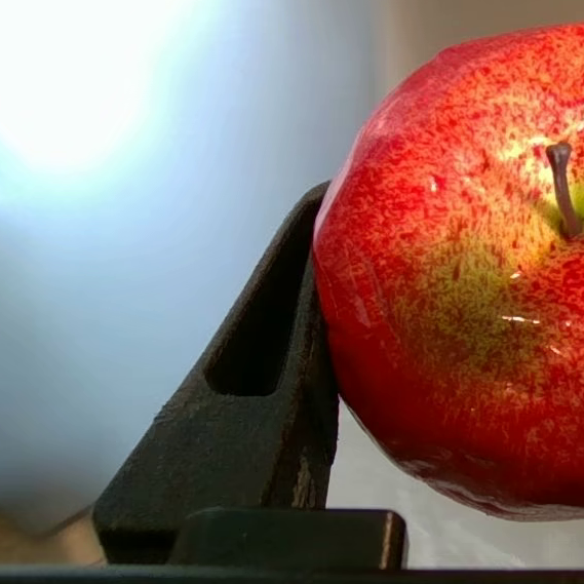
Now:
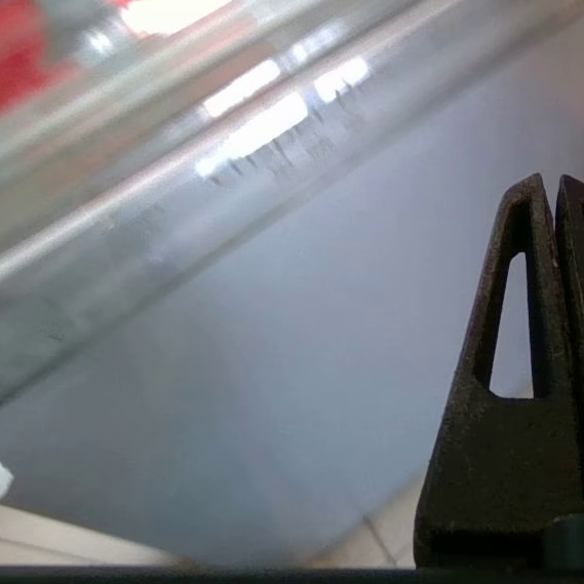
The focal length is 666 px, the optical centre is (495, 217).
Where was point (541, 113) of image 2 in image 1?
[351, 26]
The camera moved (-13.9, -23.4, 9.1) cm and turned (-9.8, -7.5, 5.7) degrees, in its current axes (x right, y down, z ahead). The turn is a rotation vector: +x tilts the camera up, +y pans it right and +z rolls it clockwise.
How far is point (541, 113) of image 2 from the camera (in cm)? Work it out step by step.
Match in image 1: (351, 26)
Lens distortion: small
Without the rotation = (351, 26) rotated by (9.8, 7.5, -5.7) degrees = (409, -87)
Disparity in y = -87 − 113 = -200 px
Pixels from centre = -87 − 217 = -304 px
Depth = (focal length × move down − pixels from centre × move ahead) ÷ disparity = (666 × (-23.4) − (-304) × 9.1) ÷ (-200) = (-15584.4 − (-2766.4)) ÷ (-200) = -12818 ÷ (-200) = 64.1 cm
